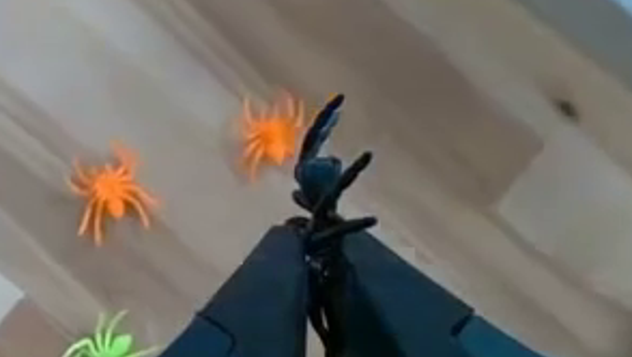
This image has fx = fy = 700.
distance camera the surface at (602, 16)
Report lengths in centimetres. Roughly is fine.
~25 cm
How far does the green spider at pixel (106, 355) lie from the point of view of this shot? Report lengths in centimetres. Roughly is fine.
~25 cm
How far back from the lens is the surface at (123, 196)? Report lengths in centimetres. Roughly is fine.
~24 cm
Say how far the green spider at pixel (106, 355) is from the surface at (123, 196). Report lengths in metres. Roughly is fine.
~0.06 m
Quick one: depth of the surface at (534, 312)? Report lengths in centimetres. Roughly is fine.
~27 cm
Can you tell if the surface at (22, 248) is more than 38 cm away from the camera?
no
